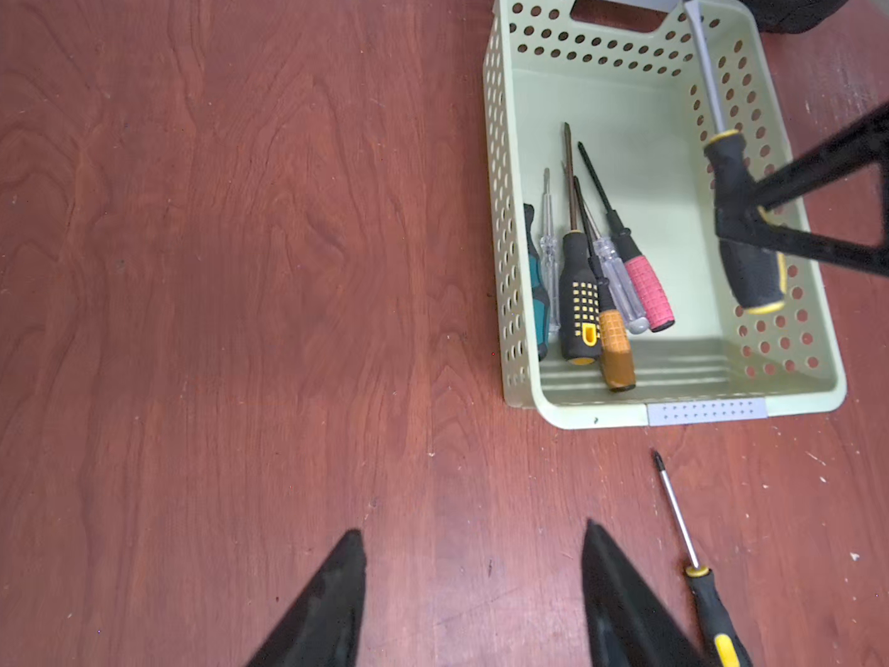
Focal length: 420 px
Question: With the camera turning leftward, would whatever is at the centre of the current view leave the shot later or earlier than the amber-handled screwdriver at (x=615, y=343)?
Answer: later

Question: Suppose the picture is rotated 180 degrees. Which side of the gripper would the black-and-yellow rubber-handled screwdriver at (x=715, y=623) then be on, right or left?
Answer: left

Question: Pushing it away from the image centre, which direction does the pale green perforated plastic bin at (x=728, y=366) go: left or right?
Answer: right

